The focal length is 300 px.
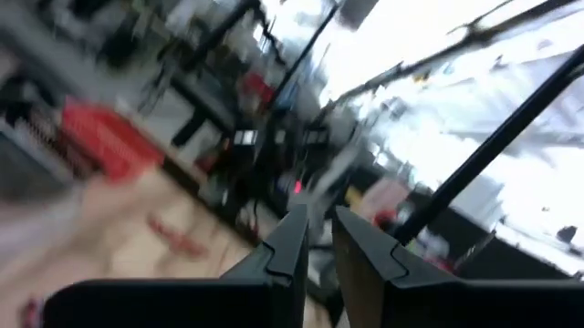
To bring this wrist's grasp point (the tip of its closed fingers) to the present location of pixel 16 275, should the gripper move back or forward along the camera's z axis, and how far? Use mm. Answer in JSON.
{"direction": "forward", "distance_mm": 160}

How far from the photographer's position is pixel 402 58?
3807mm

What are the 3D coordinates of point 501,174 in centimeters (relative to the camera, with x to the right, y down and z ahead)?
(244.5, 9.3, 346.1)

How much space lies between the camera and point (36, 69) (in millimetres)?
2420

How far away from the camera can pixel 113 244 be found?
385 millimetres

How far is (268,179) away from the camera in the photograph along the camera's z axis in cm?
70.3

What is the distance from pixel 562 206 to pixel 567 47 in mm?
1587

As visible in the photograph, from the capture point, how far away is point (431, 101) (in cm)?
394.9

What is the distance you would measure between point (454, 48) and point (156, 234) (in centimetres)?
408.5

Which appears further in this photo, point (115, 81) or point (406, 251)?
point (115, 81)

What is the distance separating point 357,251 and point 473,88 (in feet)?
14.380

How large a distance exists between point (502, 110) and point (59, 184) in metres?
4.465

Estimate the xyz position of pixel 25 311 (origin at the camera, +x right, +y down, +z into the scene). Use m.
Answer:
(-0.230, 0.124, 0.250)

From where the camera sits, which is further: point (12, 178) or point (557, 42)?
point (557, 42)

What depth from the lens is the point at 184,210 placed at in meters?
0.605

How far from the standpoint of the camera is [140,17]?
439.1 cm

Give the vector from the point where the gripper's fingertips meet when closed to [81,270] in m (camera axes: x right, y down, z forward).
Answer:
(-0.244, 0.095, 0.212)

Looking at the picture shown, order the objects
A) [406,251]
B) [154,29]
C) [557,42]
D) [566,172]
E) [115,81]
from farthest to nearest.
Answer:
[154,29] → [115,81] → [566,172] → [557,42] → [406,251]

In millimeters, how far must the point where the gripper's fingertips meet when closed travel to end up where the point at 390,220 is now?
2576

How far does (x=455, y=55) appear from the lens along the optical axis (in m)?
3.598

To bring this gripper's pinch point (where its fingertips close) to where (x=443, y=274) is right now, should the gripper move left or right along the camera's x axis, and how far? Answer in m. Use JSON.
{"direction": "right", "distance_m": 0.021}

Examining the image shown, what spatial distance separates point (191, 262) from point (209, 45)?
0.817 m

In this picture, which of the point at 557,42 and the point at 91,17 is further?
the point at 91,17

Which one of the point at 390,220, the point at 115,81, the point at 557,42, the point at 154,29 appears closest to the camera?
the point at 390,220

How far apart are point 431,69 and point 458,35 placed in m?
0.470

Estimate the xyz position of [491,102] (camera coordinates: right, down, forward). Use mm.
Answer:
(2495, -815, 3711)

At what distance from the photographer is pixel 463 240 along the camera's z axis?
244.8cm
